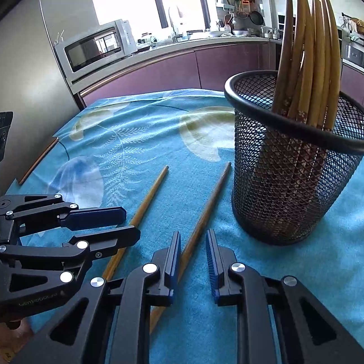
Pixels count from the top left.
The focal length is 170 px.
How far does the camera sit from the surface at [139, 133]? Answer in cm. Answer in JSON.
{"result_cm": 24.8}
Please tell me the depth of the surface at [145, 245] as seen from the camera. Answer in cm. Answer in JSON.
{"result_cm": 13.2}
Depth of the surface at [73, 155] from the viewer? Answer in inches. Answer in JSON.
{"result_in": 10.3}
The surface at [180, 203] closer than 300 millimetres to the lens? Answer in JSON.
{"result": true}
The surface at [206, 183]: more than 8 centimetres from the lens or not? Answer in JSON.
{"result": true}
